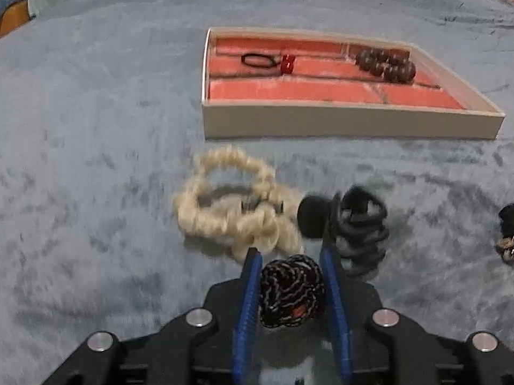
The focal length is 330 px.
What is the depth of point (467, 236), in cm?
21.5
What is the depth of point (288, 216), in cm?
20.2
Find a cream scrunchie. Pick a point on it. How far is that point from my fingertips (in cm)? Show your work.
Where the fingertips would meet: pixel (289, 255), depth ≈ 13.1 cm
Cream scrunchie: pixel (269, 227), depth ≈ 18.5 cm
Forward = object depth - fingertip depth = 18.5 - 13.1 = 5.4 cm
Right of the fingertips ≈ -1.1 cm
Down from the fingertips ≈ -0.2 cm
Total distance = √(forward² + right² + down²) = √(5.4² + (-1.1)² + (-0.2)²) = 5.5 cm
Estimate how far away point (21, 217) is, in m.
0.177
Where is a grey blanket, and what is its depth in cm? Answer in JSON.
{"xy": [20, 227], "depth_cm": 17.0}
